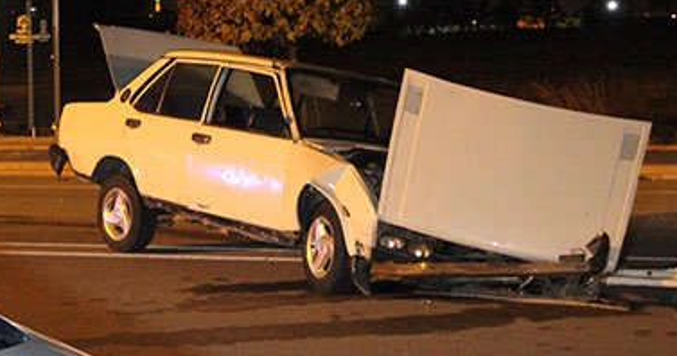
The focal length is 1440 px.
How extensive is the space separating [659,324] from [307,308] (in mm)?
2442

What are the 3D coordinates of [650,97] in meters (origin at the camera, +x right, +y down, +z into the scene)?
(8.10, -2.07, 37.48)

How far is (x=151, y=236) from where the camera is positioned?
1274cm

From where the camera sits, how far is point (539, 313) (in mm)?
10086

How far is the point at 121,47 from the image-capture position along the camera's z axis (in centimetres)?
1390

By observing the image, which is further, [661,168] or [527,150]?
[661,168]

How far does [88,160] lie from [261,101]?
5.80ft

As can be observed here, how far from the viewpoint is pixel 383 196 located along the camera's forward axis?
10002 millimetres

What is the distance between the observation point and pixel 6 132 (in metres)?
27.7

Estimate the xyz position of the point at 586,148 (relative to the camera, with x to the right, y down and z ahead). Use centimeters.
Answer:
(171, -20, 996)

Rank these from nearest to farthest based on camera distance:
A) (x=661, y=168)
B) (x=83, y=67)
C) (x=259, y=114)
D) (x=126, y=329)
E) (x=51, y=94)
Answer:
(x=126, y=329) < (x=259, y=114) < (x=661, y=168) < (x=51, y=94) < (x=83, y=67)

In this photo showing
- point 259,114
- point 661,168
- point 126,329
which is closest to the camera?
point 126,329

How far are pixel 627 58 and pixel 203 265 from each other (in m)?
50.0

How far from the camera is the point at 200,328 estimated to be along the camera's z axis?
9587 millimetres

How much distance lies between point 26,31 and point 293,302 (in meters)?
16.4

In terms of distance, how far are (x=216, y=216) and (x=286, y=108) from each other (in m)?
1.15

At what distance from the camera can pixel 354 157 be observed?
10941mm

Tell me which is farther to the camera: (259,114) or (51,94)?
(51,94)

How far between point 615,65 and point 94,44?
73.9 ft

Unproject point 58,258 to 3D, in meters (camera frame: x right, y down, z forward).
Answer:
(-2.42, 0.69, 12.41)

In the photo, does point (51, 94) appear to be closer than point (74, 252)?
No

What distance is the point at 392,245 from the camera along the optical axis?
33.2 ft

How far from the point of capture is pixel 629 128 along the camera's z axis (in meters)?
9.94
